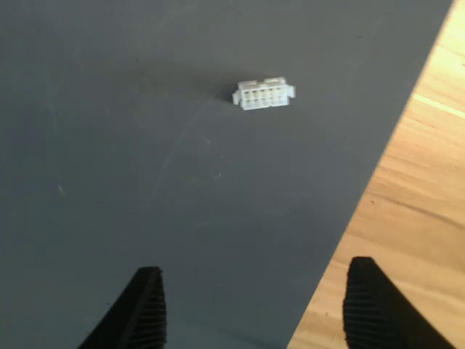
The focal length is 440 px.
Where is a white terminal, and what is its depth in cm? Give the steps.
Position in the image: (263, 95)
Endpoints: (233, 97), (295, 90)
Span in pixels = sqrt((295 - 233)^2 + (97 - 90)^2) = 62 px
True span ≈ 3.2 cm
Depth = focal length * true span / span in pixels = 440 * 3.2 / 62 = 22.7 cm
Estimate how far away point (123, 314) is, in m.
0.096
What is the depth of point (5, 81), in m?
0.236
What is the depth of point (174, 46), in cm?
23.0
